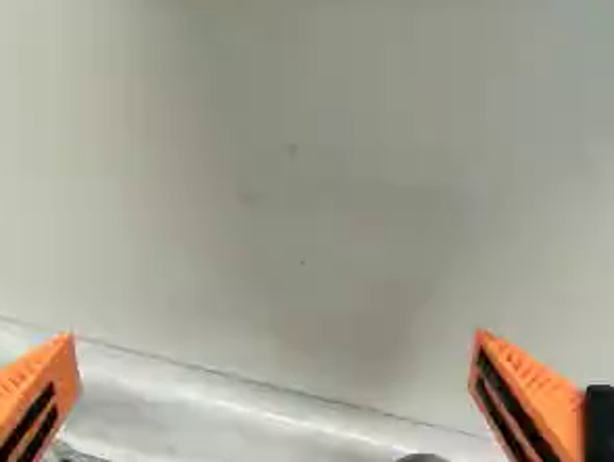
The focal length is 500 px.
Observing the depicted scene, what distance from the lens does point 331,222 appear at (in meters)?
0.290

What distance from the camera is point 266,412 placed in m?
0.374

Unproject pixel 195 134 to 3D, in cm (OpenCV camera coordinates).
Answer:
(-6.2, -5.3, 27.2)

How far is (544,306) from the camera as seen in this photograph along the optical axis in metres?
0.300

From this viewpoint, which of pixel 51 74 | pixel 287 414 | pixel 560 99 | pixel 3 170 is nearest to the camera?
pixel 560 99

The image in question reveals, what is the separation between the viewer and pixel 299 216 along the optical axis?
0.956 ft

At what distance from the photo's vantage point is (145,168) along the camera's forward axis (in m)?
0.289

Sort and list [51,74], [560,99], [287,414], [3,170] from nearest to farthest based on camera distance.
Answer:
[560,99] < [51,74] < [3,170] < [287,414]

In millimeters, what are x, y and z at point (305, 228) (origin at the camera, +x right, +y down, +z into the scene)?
(-1, -1, 296)

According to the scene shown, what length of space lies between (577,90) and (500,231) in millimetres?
79

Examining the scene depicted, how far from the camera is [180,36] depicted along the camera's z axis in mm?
241

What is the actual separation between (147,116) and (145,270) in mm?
116

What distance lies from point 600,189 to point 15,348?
0.417 metres

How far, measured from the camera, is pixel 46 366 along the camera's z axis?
0.495ft

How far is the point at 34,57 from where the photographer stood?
26.0cm

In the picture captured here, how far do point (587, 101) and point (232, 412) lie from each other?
303 millimetres

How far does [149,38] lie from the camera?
24.4cm

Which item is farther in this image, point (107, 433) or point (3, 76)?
point (107, 433)

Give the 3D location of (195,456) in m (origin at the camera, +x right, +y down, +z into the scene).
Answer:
(-0.094, 0.188, 0.409)

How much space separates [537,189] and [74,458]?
16.04 inches

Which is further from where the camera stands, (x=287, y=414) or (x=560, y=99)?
(x=287, y=414)

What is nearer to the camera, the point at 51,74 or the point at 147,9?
the point at 147,9

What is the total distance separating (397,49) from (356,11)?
25 millimetres
